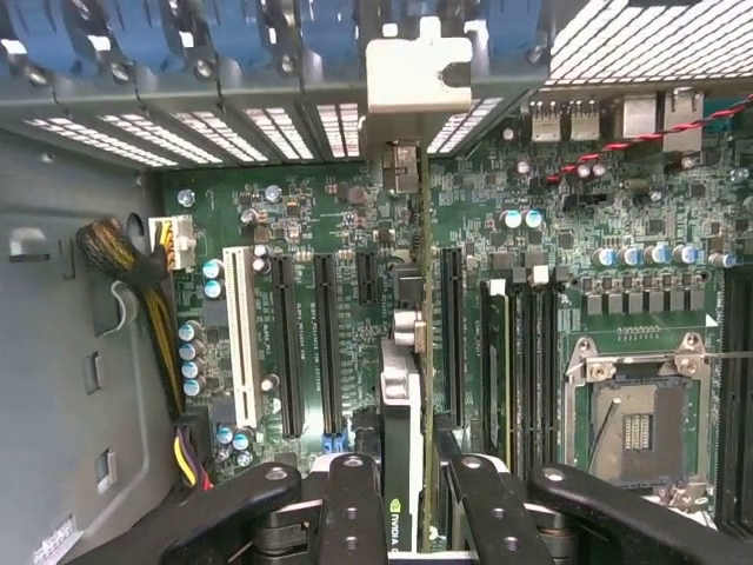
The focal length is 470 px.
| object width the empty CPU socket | 0.044 m |
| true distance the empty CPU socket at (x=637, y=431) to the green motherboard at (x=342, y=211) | 0.189 m |
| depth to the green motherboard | 0.226 m |
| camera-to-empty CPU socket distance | 0.239 m |
